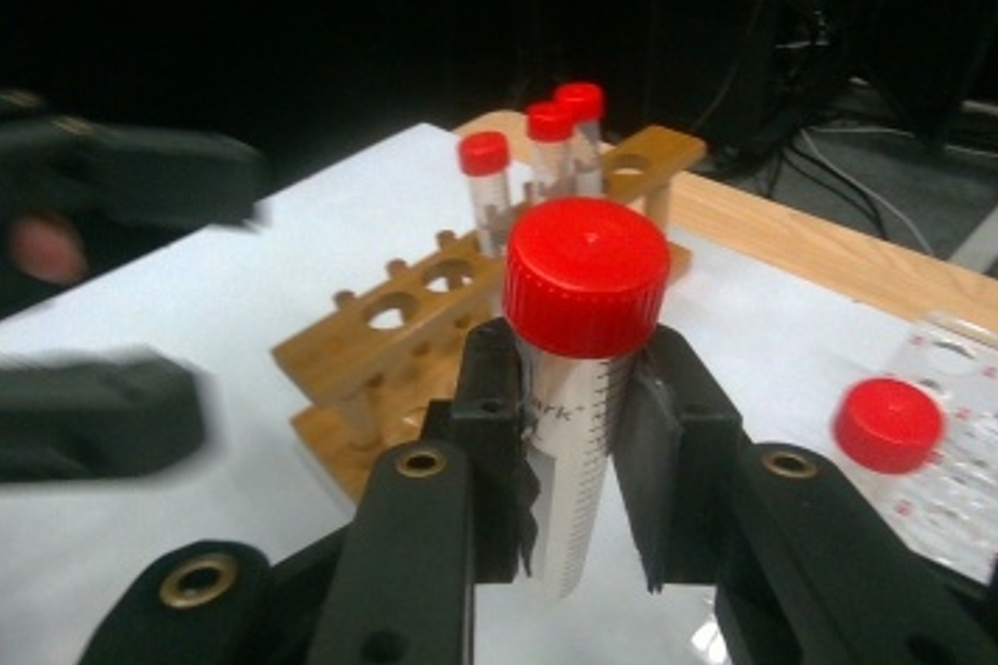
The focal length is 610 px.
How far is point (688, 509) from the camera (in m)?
0.07
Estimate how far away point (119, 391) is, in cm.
9.8
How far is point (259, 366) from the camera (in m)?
0.35
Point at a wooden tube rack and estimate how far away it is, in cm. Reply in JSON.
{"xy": [371, 360], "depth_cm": 22.6}
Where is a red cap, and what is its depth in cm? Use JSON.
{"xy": [587, 253], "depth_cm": 6.3}
